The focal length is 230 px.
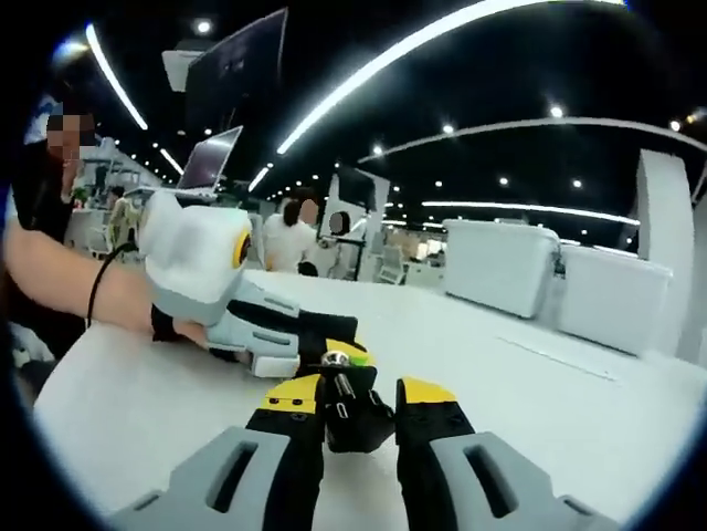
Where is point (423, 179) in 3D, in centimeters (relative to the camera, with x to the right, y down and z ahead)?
(132.0, -192.1, 480.5)

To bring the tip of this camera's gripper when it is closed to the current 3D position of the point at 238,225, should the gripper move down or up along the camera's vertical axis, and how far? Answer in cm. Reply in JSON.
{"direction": "up", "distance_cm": 8.1}

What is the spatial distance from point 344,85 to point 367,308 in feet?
8.449

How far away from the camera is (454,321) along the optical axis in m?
0.448

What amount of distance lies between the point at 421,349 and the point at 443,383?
0.083 m

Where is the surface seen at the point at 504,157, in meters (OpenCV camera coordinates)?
(2.307, -1.790, 3.024)

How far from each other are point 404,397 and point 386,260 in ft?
11.052

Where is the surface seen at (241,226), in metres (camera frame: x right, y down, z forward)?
(-0.077, -0.025, 0.131)

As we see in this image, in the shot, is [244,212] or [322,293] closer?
[244,212]

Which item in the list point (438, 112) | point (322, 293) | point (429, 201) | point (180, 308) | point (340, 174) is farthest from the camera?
point (429, 201)

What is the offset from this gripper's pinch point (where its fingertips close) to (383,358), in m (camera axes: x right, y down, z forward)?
(0.010, 0.043, 0.106)

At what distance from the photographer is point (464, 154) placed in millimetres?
3424

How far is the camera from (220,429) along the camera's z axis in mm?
85

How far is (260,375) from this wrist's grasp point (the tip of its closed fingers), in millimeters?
81

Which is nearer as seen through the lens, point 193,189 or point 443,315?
point 443,315

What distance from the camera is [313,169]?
16.078 feet

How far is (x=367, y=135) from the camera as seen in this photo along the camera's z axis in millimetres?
3595

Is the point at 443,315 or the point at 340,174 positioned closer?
the point at 443,315

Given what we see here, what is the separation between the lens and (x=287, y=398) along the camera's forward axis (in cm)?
7.9

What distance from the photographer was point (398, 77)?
6.870ft

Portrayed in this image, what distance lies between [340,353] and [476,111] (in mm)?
3297

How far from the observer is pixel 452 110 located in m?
2.416

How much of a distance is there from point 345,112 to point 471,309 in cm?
351.6

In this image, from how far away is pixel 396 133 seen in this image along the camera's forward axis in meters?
3.357

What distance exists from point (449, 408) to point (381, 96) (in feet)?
11.138

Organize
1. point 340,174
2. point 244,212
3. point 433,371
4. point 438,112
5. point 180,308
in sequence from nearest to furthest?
1. point 180,308
2. point 244,212
3. point 433,371
4. point 340,174
5. point 438,112

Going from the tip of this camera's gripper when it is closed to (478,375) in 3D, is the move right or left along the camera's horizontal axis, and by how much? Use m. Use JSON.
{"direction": "right", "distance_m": 0.116}
